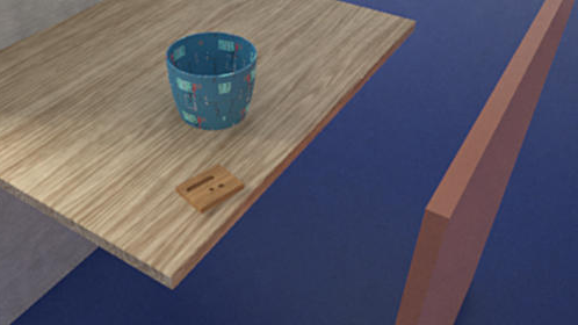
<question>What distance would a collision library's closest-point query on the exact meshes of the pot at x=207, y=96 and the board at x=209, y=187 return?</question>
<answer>10.5 cm</answer>
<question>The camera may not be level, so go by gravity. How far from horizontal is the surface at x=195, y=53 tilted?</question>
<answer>86°</answer>
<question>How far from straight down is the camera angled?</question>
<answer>50°</answer>
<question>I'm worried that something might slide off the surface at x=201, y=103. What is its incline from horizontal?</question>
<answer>83°</answer>
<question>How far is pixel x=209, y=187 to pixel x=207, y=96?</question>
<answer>17.4 cm</answer>
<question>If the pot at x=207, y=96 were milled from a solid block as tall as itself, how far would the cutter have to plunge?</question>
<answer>12.6 cm</answer>
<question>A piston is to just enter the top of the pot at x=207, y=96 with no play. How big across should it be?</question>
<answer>16.5 cm</answer>
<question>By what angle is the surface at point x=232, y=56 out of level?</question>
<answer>85°</answer>
